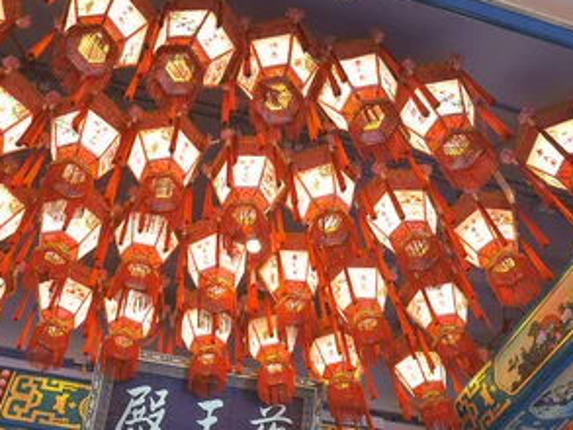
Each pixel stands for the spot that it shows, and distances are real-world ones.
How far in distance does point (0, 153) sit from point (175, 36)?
0.99m

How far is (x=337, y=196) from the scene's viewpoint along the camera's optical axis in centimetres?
334

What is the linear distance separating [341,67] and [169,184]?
992 millimetres

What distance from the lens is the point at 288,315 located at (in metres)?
3.68

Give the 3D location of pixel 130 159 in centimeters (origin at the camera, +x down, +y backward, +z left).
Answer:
(-28, -326, 79)

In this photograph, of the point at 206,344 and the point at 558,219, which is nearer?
the point at 206,344

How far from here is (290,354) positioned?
165 inches

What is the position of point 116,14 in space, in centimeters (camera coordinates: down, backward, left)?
(-88, -291, 76)

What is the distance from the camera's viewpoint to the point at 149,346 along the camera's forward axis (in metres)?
5.53

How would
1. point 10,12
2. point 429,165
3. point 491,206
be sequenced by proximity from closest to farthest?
1. point 10,12
2. point 491,206
3. point 429,165

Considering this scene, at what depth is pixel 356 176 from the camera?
3.46m

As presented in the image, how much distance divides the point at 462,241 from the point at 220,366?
1593mm

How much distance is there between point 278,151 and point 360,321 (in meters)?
1.05

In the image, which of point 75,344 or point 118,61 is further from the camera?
point 75,344

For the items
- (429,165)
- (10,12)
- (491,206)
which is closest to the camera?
(10,12)

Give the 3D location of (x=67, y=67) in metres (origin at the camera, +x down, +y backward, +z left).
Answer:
(-0.62, -2.74, 0.93)

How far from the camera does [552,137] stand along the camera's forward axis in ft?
10.9

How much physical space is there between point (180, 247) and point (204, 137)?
766 mm

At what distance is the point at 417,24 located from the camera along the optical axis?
12.0ft

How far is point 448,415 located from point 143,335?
2.07m

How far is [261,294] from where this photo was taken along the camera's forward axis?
5.75m

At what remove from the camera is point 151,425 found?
4.29 meters
